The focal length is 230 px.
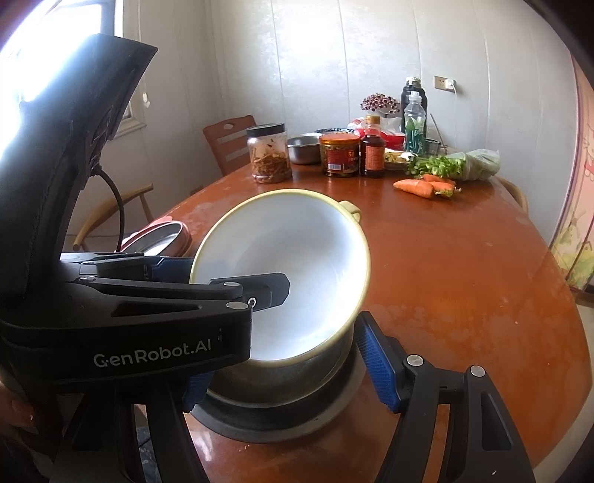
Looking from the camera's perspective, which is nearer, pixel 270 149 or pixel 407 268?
pixel 407 268

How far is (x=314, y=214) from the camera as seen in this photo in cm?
15.3

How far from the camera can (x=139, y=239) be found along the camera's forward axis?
32.2 centimetres

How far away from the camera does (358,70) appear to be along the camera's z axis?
34.79 inches

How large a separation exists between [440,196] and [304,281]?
16.98 inches

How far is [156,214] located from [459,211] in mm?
1327

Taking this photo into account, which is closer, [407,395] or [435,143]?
[407,395]

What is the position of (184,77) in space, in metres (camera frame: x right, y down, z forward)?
(-0.647, -1.061, 0.954)

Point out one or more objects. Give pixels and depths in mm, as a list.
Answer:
- steel bowl (282, 390): 108 mm

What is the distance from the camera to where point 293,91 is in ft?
3.610

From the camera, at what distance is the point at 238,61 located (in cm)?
105.9

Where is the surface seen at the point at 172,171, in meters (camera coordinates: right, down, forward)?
(-0.695, -0.478, 1.136)

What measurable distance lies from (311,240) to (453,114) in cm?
126.2

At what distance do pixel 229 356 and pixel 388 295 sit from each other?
207mm

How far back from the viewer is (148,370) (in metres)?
0.047

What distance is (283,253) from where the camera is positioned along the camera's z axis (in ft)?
0.561

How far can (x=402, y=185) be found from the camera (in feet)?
1.423

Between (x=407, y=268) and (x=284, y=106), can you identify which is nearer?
(x=407, y=268)
